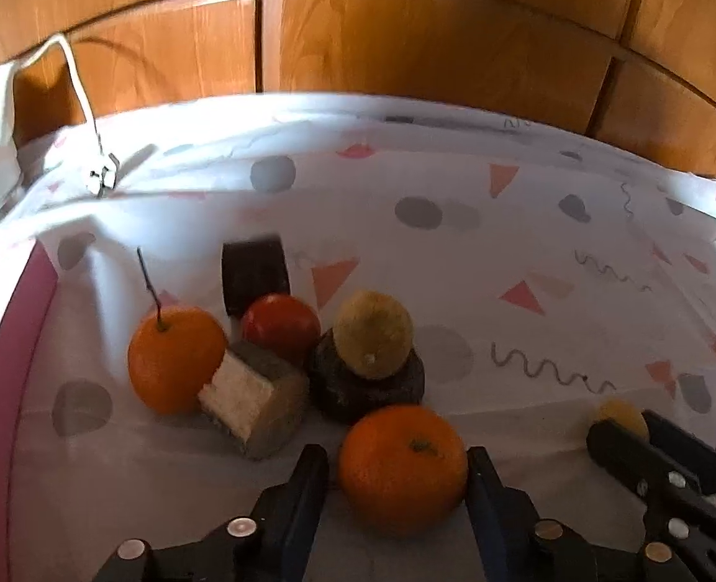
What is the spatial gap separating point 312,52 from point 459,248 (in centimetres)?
27.2

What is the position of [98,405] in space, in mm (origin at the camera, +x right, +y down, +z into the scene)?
(-108, 41, 125)

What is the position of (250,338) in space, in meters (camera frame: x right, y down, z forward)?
(-0.039, 0.016, 0.135)

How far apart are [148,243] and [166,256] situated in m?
0.020

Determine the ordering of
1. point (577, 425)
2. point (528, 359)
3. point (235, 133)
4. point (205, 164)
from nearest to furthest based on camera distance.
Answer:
point (577, 425)
point (528, 359)
point (205, 164)
point (235, 133)

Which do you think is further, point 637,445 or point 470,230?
point 470,230

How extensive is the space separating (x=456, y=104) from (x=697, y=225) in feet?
0.967

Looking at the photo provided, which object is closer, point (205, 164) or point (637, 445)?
point (637, 445)

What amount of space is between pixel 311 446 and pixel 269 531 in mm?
39

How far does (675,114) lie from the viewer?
0.353 meters

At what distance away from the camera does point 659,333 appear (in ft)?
0.608

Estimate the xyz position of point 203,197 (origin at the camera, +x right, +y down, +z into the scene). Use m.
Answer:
(-0.100, -0.063, 0.229)

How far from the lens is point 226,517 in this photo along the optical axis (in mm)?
102

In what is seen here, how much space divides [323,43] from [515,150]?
221mm

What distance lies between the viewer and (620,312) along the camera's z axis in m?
0.195

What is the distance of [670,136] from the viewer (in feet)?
1.233

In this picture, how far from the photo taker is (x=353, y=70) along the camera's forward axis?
0.351 metres

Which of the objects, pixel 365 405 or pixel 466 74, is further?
pixel 466 74

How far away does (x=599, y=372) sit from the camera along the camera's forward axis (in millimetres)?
160

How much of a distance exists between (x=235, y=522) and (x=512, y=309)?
0.164 meters

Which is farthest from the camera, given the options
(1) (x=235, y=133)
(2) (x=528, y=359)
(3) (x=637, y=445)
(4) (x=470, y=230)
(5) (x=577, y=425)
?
(1) (x=235, y=133)

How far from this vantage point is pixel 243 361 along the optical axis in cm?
11.4

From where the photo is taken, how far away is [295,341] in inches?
5.37
